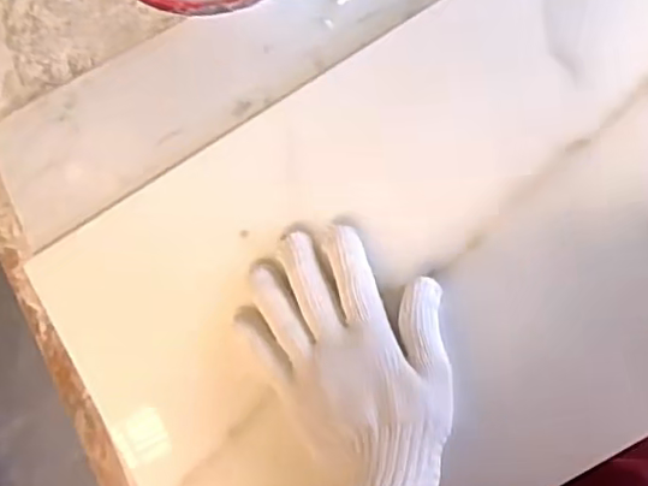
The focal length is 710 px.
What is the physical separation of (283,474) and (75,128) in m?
0.277

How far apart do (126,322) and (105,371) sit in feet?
0.120

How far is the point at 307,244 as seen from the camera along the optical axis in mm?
466

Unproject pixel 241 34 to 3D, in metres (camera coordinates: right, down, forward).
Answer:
(-0.048, -0.138, 0.505)

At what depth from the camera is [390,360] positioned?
1.374 feet

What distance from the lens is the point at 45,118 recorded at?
21.69 inches

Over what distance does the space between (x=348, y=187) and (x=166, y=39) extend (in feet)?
0.536

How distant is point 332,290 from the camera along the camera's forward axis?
450 mm

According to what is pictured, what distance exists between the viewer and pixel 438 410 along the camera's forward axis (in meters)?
0.419

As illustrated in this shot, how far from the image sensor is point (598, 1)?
1.368 ft

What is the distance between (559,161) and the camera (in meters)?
0.429

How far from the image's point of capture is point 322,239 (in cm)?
46.4

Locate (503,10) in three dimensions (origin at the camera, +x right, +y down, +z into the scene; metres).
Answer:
(0.117, -0.149, 0.445)

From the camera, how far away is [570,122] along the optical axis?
42.5 centimetres

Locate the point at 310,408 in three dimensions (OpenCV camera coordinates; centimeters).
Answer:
(-0.4, 10.2, 44.4)

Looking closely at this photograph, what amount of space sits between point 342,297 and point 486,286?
0.301 ft
